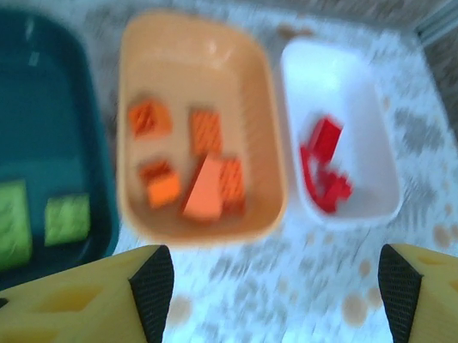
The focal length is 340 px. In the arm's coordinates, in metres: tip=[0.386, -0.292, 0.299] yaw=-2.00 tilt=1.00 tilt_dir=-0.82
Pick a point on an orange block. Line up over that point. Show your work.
Orange block: at (206, 135)
Spot straight below the gripper: (129, 285)
Offset right in the image ≈ 0.054 m
Offset up in the image ≈ 0.156 m
Image right, in the arm's axes = (cos(yaw), sin(yaw)) = (cos(-2.00), sin(-2.00)) = (-0.416, -0.909)
Image up, in the arm's axes = (-sin(yaw), cos(yaw)) = (0.909, -0.416)
Move = offset right × image right + offset up × image up = 0.054 × (-0.416, -0.909) + 0.156 × (0.909, -0.416) = (0.119, -0.114) m
New position = tip + move = (0.386, -0.292) + (0.119, -0.114) = (0.505, -0.406) m
Distance to move = √(0.119² + (-0.114)²) = 0.165 m
Lined up already (within 0.02 m)? 0.165 ≥ 0.02, so no
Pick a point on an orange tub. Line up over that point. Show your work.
Orange tub: at (186, 62)
Spot straight below the gripper: (129, 285)
Offset right in the image ≈ 0.026 m
Offset up in the image ≈ 0.254 m
Image right, in the arm's axes = (cos(yaw), sin(yaw)) = (cos(-2.00), sin(-2.00)) = (-0.416, -0.909)
Image up, in the arm's axes = (-sin(yaw), cos(yaw)) = (0.909, -0.416)
Move = offset right × image right + offset up × image up = 0.026 × (-0.416, -0.909) + 0.254 × (0.909, -0.416) = (0.220, -0.129) m
New position = tip + move = (0.386, -0.292) + (0.220, -0.129) = (0.606, -0.421) m
Distance to move = √(0.220² + (-0.129)²) = 0.255 m
Lined up already (within 0.02 m)? 0.255 ≥ 0.02, so no
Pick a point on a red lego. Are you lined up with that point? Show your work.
Red lego: at (322, 143)
Spot straight below the gripper: (129, 285)
Offset right in the image ≈ 0.213 m
Offset up in the image ≈ 0.174 m
Image right, in the arm's axes = (cos(yaw), sin(yaw)) = (cos(-2.00), sin(-2.00)) = (-0.416, -0.909)
Image up, in the arm's axes = (-sin(yaw), cos(yaw)) = (0.909, -0.416)
Move = offset right × image right + offset up × image up = 0.213 × (-0.416, -0.909) + 0.174 × (0.909, -0.416) = (0.070, -0.266) m
New position = tip + move = (0.386, -0.292) + (0.070, -0.266) = (0.456, -0.558) m
Distance to move = √(0.070² + (-0.266)²) = 0.275 m
Lined up (within 0.02 m)? 0.275 ≥ 0.02, so no
